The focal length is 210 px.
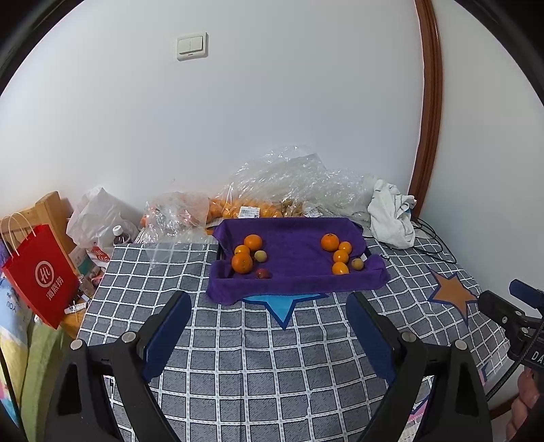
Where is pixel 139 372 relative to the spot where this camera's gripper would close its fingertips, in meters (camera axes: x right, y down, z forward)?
(-0.044, 0.012, -0.081)

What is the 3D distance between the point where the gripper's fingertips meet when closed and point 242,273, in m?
0.275

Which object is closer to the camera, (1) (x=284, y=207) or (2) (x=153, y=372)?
(2) (x=153, y=372)

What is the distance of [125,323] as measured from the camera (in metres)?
0.284

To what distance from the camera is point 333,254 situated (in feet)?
1.498

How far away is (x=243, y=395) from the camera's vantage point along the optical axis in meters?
0.217

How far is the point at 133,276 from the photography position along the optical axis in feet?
1.247

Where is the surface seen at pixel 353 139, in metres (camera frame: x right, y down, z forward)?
(0.272, -0.309, 0.581)

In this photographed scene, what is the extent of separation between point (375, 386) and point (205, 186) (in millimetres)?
658

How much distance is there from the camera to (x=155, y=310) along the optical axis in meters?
0.318

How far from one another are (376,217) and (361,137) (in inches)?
10.84

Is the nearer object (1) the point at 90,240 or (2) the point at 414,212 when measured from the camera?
(1) the point at 90,240

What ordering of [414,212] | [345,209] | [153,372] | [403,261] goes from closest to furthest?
[153,372] → [403,261] → [345,209] → [414,212]

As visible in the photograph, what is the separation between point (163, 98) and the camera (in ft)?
1.482

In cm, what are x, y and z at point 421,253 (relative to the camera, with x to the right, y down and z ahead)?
(42.9, 4.9, 47.2)

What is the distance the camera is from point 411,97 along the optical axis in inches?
19.08

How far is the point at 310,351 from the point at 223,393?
144 mm

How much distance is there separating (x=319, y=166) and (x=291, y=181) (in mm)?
99

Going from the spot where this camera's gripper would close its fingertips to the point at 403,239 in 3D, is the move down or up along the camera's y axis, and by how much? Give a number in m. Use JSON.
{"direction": "up", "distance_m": 0.026}

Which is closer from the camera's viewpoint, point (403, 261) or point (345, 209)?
point (403, 261)

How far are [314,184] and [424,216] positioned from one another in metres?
0.492

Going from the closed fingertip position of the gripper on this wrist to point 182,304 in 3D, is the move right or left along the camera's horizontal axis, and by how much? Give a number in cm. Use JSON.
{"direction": "left", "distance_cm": 4.4}

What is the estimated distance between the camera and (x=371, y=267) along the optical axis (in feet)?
1.293

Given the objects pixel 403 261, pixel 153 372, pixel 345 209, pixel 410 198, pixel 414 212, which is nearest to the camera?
pixel 153 372

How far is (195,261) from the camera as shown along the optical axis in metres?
0.426

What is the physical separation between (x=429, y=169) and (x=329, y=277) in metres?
0.628

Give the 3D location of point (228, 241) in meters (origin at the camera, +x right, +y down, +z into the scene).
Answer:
(-0.091, 0.013, 0.470)
